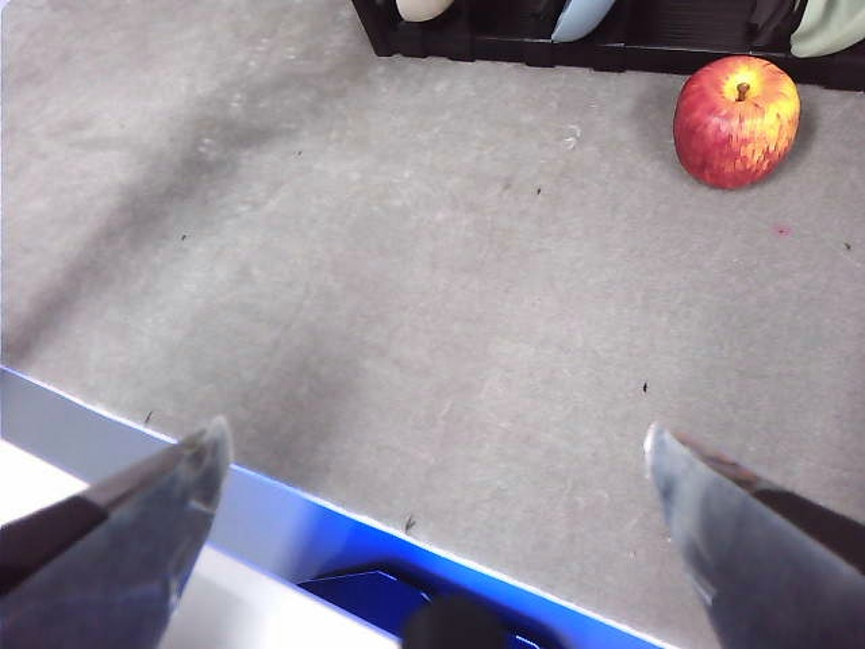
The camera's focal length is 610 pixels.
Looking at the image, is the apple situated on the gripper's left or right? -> right
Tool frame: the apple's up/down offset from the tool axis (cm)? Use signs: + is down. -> -5.3
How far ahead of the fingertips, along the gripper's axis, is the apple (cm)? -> 25.2
